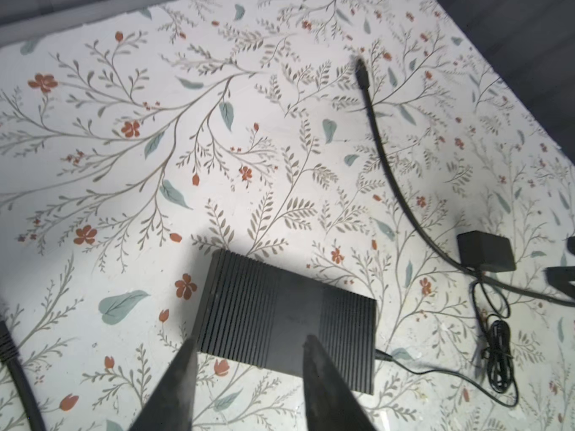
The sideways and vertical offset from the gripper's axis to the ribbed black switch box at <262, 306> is 0.4 inches right and 3.1 inches down.
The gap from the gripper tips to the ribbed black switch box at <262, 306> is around 4.7 inches.
